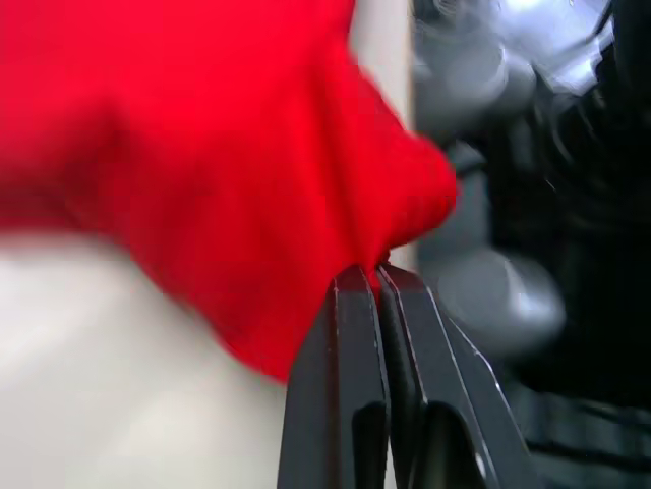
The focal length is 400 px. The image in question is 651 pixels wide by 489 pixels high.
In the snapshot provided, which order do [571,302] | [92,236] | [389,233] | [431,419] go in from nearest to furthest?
[431,419] → [389,233] → [92,236] → [571,302]

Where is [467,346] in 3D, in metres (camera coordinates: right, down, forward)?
(0.023, 0.017, 0.065)

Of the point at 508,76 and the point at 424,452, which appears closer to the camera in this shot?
the point at 424,452

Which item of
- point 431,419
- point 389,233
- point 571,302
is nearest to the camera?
point 431,419

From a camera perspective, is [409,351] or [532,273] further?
[532,273]

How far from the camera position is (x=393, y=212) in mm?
96

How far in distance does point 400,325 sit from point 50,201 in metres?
0.148

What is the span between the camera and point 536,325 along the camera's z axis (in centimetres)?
34.3

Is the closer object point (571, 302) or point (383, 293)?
point (383, 293)

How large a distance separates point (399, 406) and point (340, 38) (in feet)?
0.602

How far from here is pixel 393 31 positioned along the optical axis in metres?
0.241

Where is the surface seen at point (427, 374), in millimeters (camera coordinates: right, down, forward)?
(15, 20, 60)

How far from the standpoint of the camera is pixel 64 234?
16.3 cm

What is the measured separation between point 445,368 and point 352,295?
0.020 m

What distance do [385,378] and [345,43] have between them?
0.182 m

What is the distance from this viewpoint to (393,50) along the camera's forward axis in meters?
0.235

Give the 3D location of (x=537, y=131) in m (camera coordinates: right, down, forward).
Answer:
(0.206, -0.108, 0.386)

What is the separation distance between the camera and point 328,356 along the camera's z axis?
6.3 centimetres

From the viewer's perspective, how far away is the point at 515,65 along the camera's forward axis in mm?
412

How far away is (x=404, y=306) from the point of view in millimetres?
71

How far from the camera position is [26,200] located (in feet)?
0.502

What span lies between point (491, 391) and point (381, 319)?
2.3 cm
